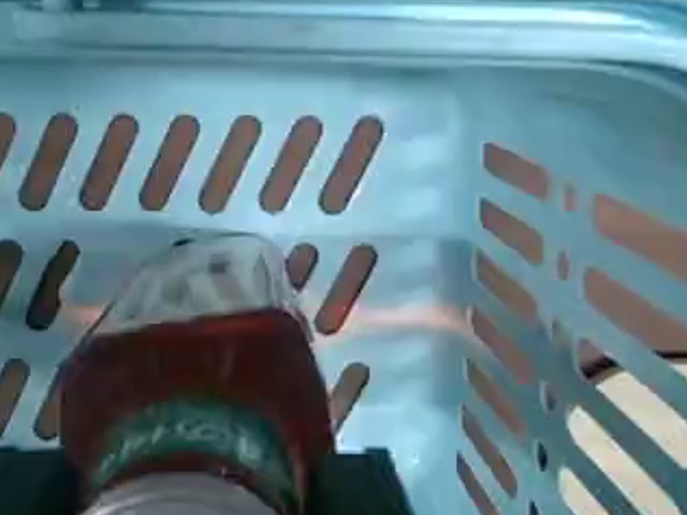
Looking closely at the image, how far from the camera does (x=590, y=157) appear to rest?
8.35 inches

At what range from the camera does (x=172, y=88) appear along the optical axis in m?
0.289

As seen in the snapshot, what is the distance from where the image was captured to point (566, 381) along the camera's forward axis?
0.774ft

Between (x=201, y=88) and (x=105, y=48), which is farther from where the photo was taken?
(x=201, y=88)

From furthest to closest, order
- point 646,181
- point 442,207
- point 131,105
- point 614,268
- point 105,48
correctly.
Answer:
1. point 442,207
2. point 131,105
3. point 614,268
4. point 646,181
5. point 105,48

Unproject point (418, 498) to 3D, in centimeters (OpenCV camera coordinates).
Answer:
(2.8, 9.2, 33.2)

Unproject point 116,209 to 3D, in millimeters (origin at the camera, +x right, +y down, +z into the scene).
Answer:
(-83, -17, 300)

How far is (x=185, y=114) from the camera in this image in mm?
292

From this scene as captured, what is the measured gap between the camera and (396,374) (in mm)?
329

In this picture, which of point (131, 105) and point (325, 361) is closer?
point (131, 105)

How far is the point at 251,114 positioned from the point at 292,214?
40mm

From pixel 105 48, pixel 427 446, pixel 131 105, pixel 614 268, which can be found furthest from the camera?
pixel 427 446

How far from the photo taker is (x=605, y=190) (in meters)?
0.208

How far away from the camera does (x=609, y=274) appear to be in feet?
0.688

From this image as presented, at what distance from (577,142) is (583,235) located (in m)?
0.024

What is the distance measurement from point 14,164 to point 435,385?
0.581 ft

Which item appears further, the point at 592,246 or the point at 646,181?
the point at 592,246

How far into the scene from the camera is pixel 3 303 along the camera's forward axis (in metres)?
0.305

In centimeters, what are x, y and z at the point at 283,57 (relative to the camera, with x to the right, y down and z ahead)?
(-0.9, -3.1, 12.8)

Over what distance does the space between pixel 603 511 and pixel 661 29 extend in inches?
5.76

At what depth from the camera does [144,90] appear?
0.944ft

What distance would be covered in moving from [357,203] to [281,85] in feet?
0.167

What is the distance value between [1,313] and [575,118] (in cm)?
21.5
